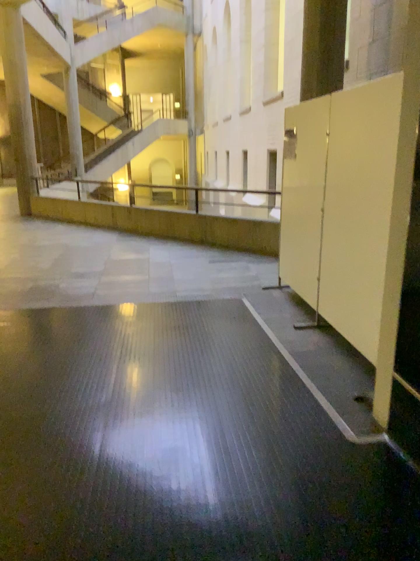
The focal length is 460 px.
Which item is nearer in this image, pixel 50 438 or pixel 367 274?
pixel 50 438

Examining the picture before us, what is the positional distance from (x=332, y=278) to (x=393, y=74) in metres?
1.64

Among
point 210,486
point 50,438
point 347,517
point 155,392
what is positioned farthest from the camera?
point 155,392

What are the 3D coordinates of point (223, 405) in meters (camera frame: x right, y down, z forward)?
(0.08, 0.73, 2.59)

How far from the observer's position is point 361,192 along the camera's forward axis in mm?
3160

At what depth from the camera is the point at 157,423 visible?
241cm

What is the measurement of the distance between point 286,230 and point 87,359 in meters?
2.49

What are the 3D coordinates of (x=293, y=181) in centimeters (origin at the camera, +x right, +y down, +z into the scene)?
(83, -91, 457)

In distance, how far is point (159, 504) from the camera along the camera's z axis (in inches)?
71.1

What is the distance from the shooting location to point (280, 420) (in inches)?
95.1

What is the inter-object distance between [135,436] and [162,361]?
95 centimetres

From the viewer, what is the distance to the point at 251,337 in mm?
3705

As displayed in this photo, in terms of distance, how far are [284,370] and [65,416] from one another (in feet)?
4.56

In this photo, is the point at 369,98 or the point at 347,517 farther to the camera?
the point at 369,98

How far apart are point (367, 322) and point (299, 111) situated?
224 cm

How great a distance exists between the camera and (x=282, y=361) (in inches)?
125

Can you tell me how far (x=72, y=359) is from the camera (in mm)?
3232

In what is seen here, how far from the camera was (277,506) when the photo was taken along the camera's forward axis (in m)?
1.78

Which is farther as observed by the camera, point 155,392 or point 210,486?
point 155,392

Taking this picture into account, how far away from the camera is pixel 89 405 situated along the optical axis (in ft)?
8.52

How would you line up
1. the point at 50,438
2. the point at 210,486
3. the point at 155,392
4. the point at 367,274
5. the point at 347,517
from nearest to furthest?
the point at 347,517 < the point at 210,486 < the point at 50,438 < the point at 155,392 < the point at 367,274

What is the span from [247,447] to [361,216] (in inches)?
70.4

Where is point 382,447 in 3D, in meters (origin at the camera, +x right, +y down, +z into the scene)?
(0.81, 0.81, 2.17)
